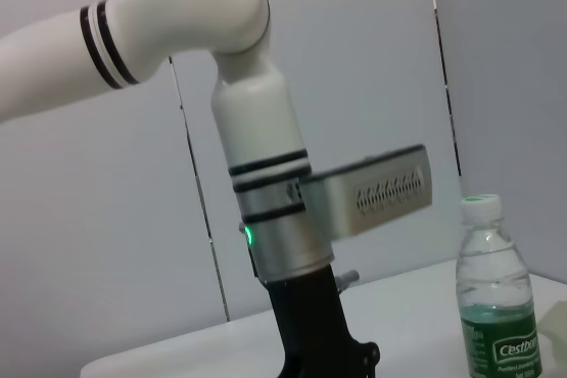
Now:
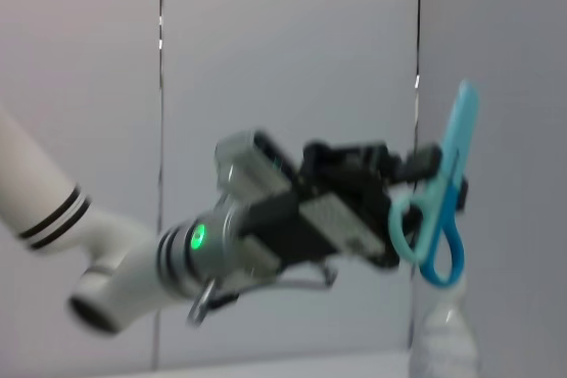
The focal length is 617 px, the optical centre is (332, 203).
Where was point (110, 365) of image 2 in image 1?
[186, 323]
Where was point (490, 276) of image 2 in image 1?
[539, 172]
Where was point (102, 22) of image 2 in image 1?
out of view
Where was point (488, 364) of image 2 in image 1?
[550, 260]
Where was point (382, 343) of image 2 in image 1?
[442, 255]
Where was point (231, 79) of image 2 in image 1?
hidden
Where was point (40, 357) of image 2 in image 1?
[120, 328]
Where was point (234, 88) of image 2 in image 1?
hidden
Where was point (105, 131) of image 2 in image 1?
[125, 104]
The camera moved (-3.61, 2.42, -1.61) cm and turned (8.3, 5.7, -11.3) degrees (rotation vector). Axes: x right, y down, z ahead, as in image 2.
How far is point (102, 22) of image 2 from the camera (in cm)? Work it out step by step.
Match in image 1: out of view, so can't triangulate
Estimated depth ~ 83.9 cm
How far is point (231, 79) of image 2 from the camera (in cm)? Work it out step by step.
Match in image 1: hidden, so can't triangulate
Estimated depth ~ 90.3 cm
